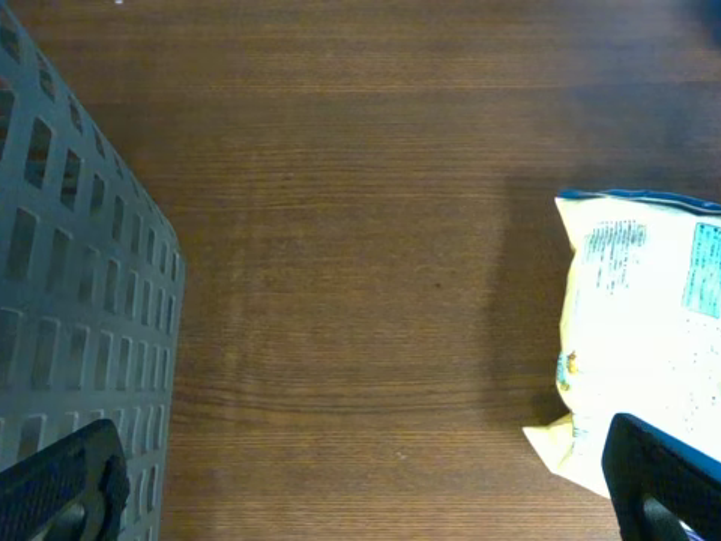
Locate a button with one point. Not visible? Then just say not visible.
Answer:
not visible
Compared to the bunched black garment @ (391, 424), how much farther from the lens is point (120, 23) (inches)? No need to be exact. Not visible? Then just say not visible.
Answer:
not visible
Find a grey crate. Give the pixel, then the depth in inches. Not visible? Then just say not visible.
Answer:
(20, 301), 7 in
